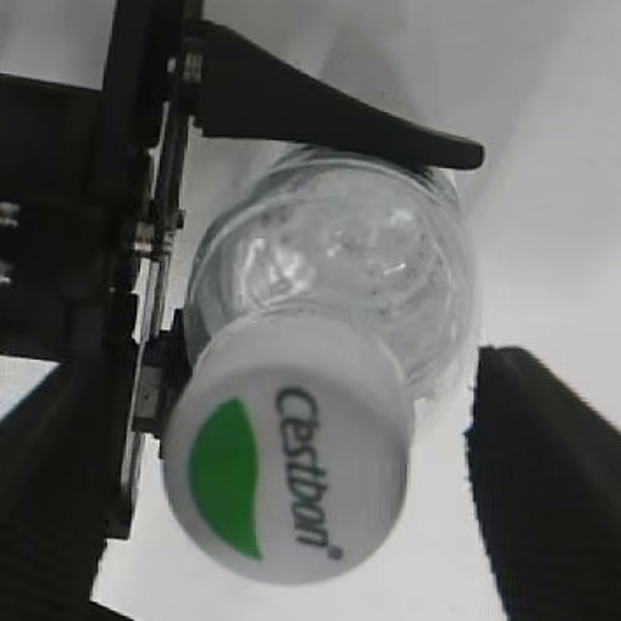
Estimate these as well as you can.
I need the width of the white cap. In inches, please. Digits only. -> 1.2
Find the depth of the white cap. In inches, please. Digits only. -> 4.0
